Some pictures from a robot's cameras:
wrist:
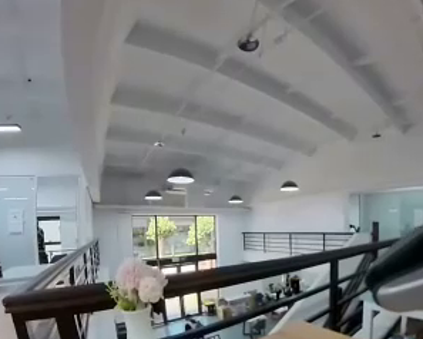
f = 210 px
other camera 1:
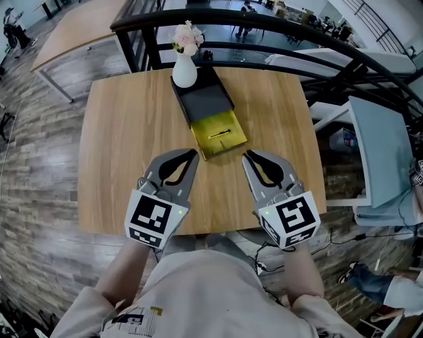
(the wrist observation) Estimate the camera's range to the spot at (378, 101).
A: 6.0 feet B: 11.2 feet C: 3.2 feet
B
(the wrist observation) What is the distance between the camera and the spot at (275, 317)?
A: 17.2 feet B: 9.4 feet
A
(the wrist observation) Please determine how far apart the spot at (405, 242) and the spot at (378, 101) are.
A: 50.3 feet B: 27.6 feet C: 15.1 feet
C
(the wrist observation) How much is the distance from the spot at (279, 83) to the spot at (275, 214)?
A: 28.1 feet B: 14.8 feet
B
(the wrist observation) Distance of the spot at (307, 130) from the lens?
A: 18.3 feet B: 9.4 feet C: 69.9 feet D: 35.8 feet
A
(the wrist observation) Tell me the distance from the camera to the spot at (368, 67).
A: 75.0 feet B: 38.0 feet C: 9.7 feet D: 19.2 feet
C
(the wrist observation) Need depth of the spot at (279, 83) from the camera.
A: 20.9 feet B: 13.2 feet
B
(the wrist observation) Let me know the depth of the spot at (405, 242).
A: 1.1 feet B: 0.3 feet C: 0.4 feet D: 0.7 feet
C
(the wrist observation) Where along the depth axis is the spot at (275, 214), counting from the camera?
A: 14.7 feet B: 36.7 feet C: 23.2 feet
C
